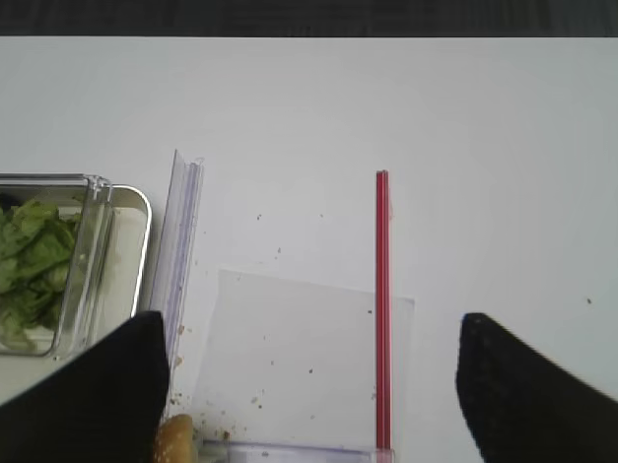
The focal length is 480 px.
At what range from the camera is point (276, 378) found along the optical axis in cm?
36.2

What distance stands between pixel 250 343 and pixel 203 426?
0.215 feet

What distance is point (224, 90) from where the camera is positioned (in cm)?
44.8

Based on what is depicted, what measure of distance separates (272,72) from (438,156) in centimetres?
17.3

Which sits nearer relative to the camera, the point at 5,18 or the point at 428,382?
the point at 428,382

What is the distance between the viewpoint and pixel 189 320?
38.1cm

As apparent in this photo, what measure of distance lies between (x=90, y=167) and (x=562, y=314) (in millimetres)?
406

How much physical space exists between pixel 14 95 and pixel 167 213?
20.4 centimetres

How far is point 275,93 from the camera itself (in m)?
0.442

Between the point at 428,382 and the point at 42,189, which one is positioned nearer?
the point at 428,382

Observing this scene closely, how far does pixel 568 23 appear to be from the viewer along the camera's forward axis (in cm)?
115.1

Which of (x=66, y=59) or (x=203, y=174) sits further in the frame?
(x=66, y=59)

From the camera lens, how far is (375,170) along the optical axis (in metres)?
0.410

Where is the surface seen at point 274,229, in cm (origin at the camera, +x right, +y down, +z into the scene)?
(-2.9, -0.2, 40.0)

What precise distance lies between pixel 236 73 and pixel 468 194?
0.789 feet

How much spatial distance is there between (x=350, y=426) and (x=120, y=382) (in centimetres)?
28.3

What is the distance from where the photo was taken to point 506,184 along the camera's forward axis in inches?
15.62

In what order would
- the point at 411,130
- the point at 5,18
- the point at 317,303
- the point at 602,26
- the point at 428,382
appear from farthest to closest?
1. the point at 5,18
2. the point at 602,26
3. the point at 411,130
4. the point at 317,303
5. the point at 428,382

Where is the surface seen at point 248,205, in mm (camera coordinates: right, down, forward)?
(-51, -22, 409)

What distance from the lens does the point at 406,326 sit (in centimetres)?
36.7

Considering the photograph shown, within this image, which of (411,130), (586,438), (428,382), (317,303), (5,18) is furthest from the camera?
(5,18)

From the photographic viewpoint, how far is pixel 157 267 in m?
0.395

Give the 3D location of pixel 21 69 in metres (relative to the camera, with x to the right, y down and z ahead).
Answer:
(-0.281, -0.159, 0.471)
